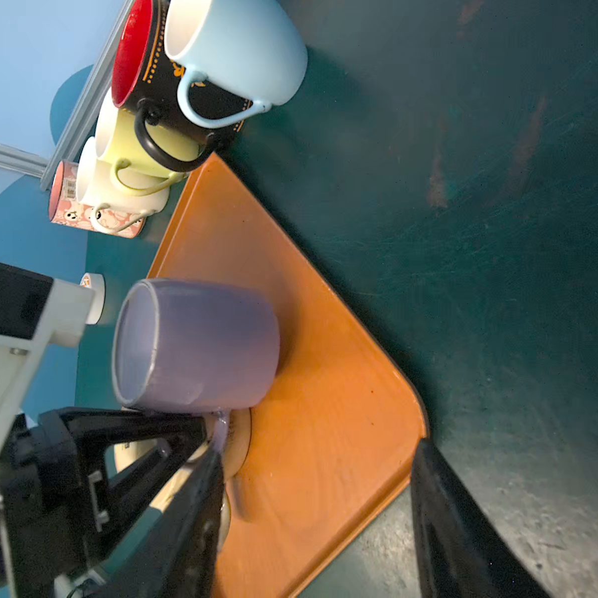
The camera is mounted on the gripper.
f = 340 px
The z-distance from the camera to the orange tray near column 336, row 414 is 233mm.
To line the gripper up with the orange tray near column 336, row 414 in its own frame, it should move 27mm right and 99mm down.
